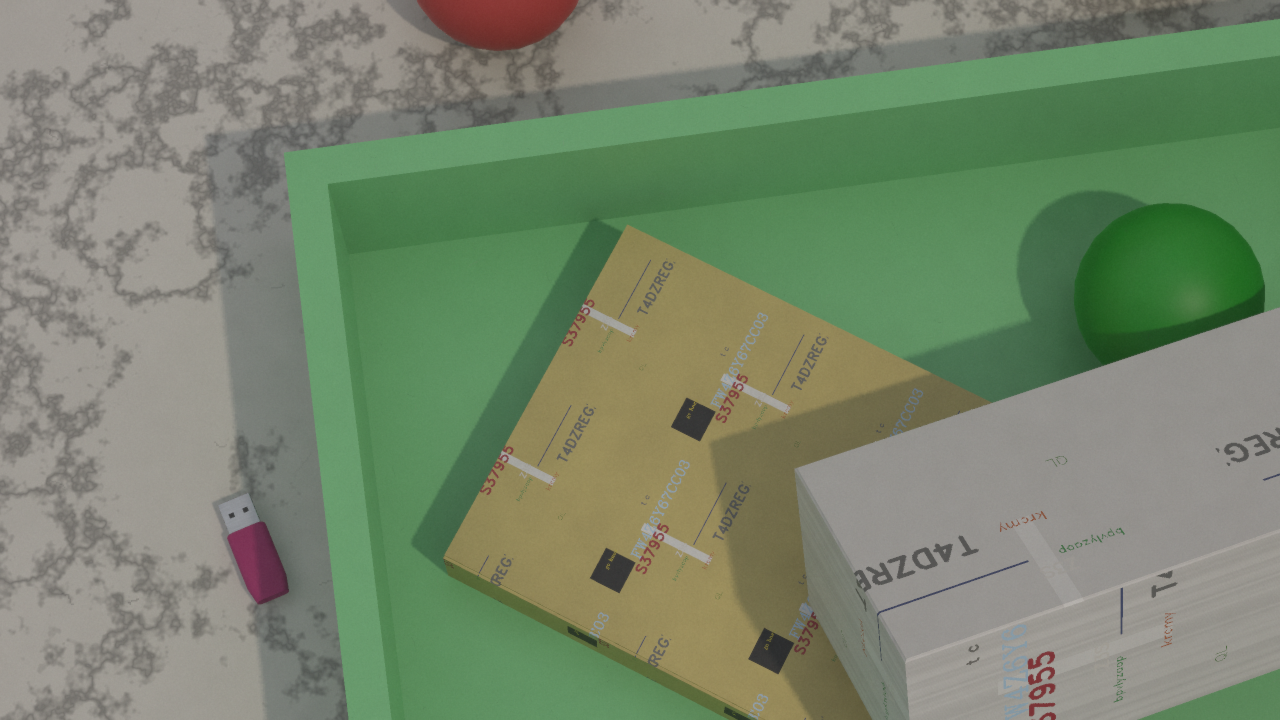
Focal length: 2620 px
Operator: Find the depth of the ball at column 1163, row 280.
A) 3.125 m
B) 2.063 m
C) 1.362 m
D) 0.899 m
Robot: D
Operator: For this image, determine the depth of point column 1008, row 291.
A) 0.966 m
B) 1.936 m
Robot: A
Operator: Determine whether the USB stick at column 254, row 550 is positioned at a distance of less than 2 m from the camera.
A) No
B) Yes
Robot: B
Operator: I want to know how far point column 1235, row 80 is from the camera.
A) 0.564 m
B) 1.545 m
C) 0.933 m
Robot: C
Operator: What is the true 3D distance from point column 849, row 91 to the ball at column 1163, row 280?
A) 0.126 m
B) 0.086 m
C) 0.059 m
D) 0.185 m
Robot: A
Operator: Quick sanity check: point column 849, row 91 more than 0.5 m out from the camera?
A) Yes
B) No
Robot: A
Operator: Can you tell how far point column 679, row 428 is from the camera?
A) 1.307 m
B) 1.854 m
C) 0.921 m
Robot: C
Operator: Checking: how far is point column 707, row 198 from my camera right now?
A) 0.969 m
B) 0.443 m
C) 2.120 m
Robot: A
